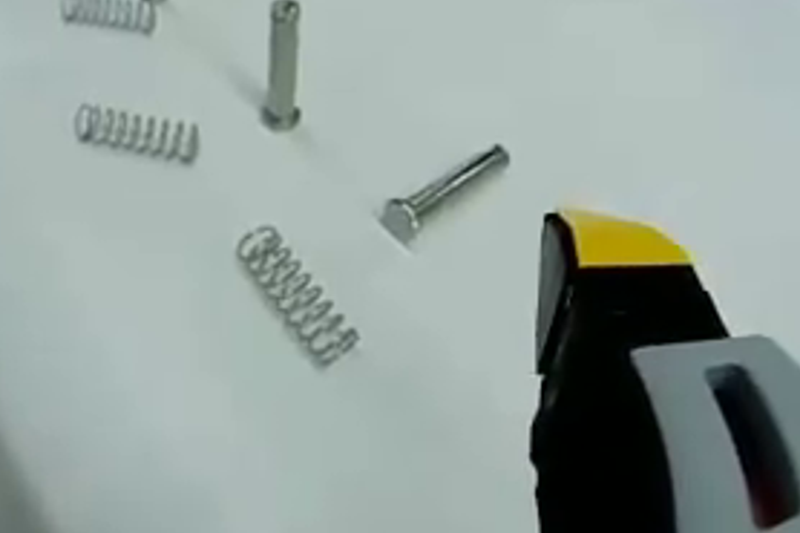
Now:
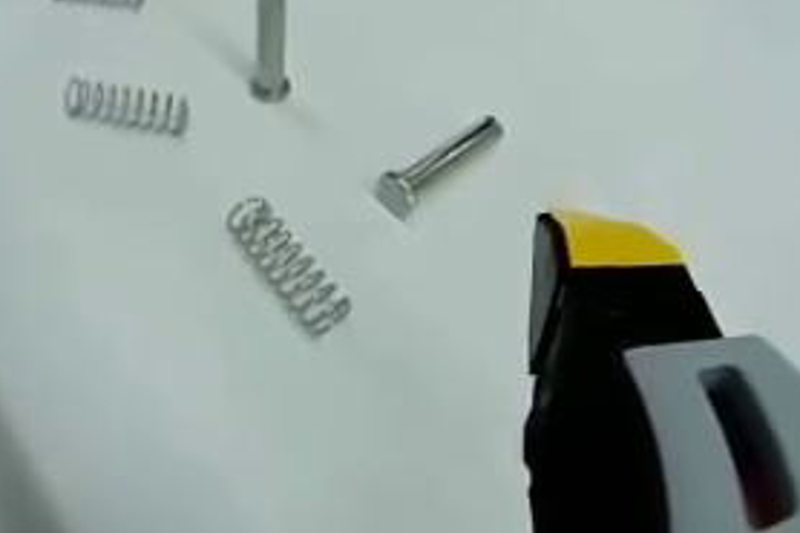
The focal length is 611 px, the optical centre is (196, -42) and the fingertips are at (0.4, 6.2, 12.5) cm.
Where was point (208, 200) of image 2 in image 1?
[217, 228]
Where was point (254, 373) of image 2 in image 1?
[261, 400]
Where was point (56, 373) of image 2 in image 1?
[59, 396]
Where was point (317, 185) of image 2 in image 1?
[325, 212]
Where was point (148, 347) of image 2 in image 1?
[155, 373]
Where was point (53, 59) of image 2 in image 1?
[63, 82]
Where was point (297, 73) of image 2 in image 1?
[306, 101]
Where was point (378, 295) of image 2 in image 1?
[384, 324]
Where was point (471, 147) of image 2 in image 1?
[478, 173]
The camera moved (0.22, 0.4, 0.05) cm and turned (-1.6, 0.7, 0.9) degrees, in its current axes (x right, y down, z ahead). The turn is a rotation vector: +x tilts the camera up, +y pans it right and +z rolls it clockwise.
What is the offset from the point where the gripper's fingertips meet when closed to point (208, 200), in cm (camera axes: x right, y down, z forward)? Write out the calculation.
Same point in image 1: (217, 228)
Lens distortion: too large to triangulate
Depth ≈ 21.0 cm
Right of the camera ≈ 0.5 cm
Down from the camera ≈ 8.8 cm
Offset = (right, down, depth) - fingertips = (0.5, 8.8, 21.0) - (0.4, 6.2, 12.5) = (0.1, 2.6, 8.5) cm
Between the fingers? no
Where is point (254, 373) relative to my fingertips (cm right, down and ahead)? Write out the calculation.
Same point in image 1: (261, 400)
Lens distortion: too large to triangulate
Depth ≈ 14.9 cm
Right of the camera ≈ 1.7 cm
Down from the camera ≈ 12.2 cm
Offset = (right, down, depth) - fingertips = (1.7, 12.2, 14.9) - (0.4, 6.2, 12.5) = (1.3, 6.0, 2.4) cm
Between the fingers? no
